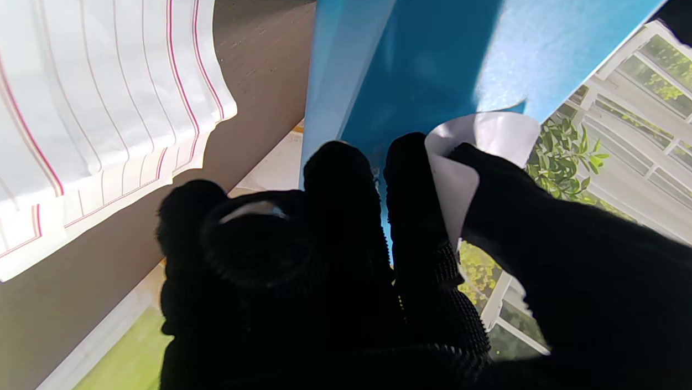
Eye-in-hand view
The distance from the camera to pixel (519, 303) comes out to 0.44 m.
The distance from the camera to pixel (134, 263) comes out to 0.39 m.
The distance from the camera to pixel (505, 210) comes out to 0.07 m.
The distance from the camera to pixel (197, 53) comes out to 0.23 m.
